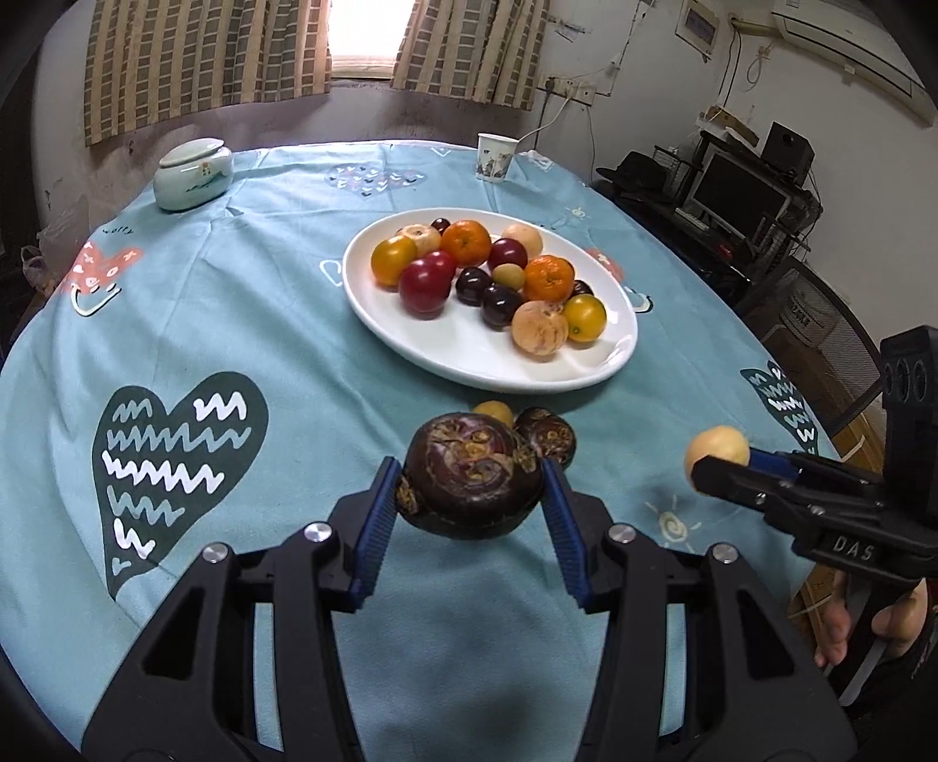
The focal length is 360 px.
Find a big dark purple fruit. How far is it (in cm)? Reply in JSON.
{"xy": [470, 482], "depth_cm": 10.2}
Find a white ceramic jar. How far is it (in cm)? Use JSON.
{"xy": [193, 173], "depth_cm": 32.9}
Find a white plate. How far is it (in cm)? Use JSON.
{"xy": [457, 347], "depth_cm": 26.1}
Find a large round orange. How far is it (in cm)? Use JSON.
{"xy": [467, 239], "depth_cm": 29.6}
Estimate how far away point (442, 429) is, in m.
0.117
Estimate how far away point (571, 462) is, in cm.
20.7
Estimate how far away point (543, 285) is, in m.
0.293
